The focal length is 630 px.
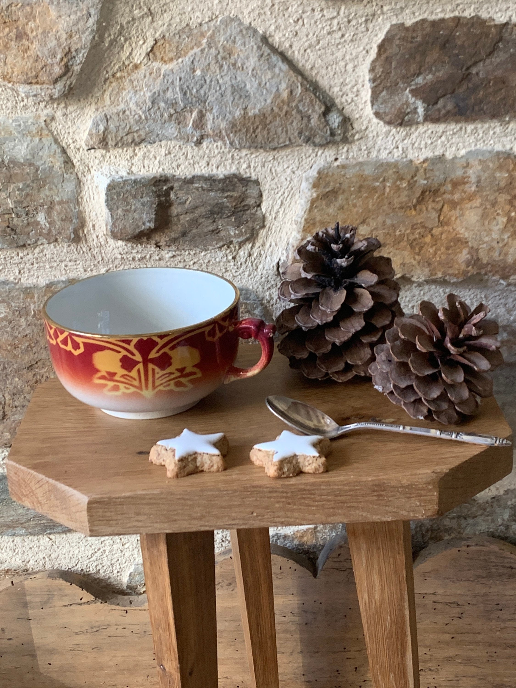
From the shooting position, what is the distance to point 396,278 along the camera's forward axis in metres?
0.61

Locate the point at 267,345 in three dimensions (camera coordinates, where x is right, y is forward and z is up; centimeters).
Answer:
(1, 48, 0)

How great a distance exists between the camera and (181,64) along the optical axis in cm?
55

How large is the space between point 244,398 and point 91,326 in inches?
5.7

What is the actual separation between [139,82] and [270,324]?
251 millimetres

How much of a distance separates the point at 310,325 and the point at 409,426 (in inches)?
4.4

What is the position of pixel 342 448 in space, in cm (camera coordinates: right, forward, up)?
(6, 43, -7)

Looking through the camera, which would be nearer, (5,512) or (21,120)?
(21,120)

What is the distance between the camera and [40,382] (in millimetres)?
637

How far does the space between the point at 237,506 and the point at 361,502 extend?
77 millimetres

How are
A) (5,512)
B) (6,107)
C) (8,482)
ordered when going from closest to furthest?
(8,482)
(6,107)
(5,512)

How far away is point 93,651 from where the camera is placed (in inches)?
28.6

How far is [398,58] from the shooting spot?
1.80ft

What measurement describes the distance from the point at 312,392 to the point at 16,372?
31 centimetres

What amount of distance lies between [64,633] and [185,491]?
0.46m

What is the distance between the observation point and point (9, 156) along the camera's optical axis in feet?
1.87

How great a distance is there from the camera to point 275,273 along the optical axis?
62 cm

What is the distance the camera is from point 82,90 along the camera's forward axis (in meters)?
0.56

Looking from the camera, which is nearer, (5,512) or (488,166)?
(488,166)

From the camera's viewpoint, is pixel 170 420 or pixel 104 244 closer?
pixel 170 420

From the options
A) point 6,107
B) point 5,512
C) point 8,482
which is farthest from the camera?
point 5,512

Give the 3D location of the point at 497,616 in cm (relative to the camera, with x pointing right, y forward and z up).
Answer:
(27, 71, -31)

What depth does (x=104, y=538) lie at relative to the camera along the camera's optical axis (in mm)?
714
